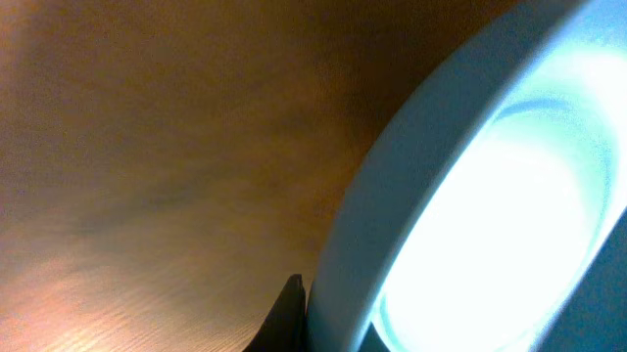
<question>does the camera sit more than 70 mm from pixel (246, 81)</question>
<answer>Yes</answer>
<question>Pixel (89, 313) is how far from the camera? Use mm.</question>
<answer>I'd say 118 mm.</answer>
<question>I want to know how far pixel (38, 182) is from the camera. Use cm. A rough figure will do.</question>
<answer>Somewhere near 10 cm.</answer>
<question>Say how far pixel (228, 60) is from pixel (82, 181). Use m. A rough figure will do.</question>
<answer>0.06 m</answer>
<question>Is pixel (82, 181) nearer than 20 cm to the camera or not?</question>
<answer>Yes</answer>
